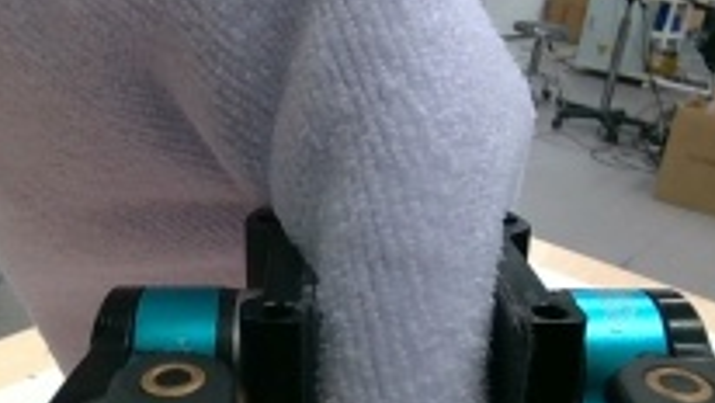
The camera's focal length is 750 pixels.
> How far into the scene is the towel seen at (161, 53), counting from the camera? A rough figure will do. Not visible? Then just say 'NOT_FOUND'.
Roughly 91 mm
